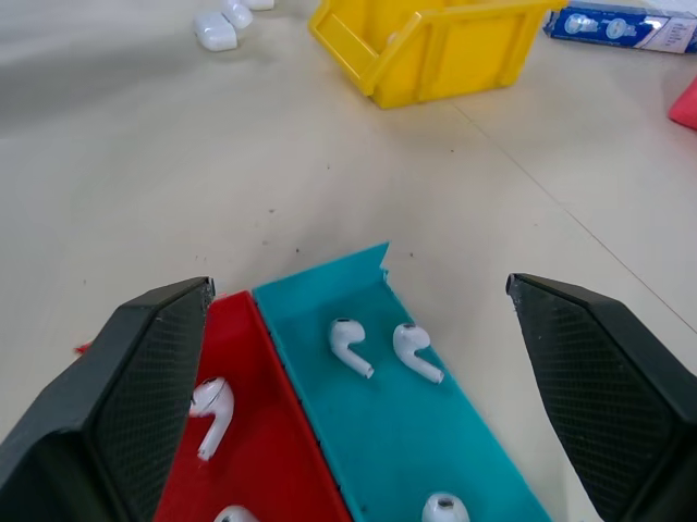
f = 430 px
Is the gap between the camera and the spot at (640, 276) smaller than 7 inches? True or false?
False

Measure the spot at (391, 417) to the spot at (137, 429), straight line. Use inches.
Approximately 5.6 inches

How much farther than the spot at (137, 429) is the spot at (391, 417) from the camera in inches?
Approximately 4.9 inches

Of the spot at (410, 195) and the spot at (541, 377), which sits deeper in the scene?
The spot at (410, 195)

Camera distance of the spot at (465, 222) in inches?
Approximately 11.4 inches

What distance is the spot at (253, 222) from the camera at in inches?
Approximately 10.8 inches

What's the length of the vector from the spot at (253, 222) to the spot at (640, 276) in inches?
Approximately 9.6 inches

